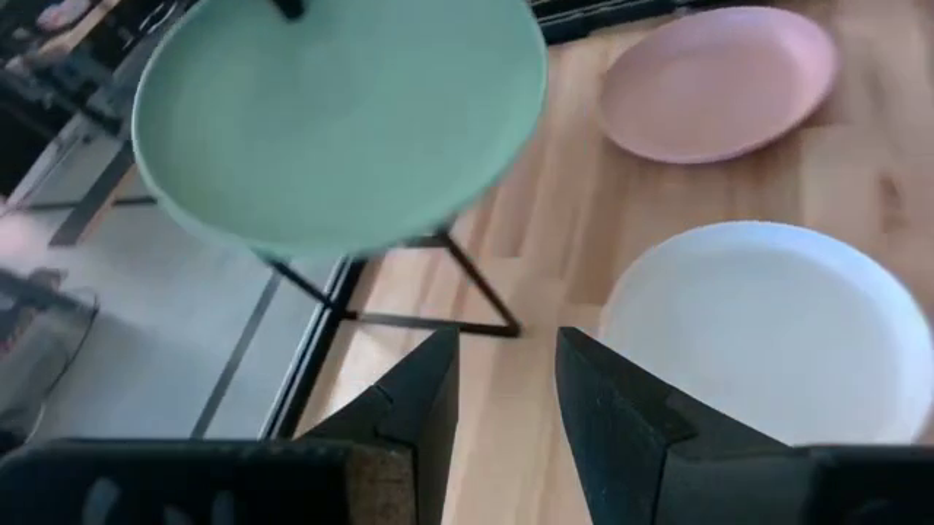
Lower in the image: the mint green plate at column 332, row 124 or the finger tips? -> In the image, the finger tips appear lower than the mint green plate at column 332, row 124.
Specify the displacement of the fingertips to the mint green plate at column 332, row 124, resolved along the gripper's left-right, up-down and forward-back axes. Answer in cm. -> 8.1cm left, 4.2cm up and 15.2cm forward to reach the mint green plate at column 332, row 124.
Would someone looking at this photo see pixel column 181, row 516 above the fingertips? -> No.
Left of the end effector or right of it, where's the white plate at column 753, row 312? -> Right for the white plate at column 753, row 312.
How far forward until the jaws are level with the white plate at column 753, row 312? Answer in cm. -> The white plate at column 753, row 312: 20.6cm.
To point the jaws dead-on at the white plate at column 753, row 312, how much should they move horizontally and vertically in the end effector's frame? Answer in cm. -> In the tool frame, pointing the fingers straight at the white plate at column 753, row 312 calls for a shift of 19.0cm right and 8.9cm down.
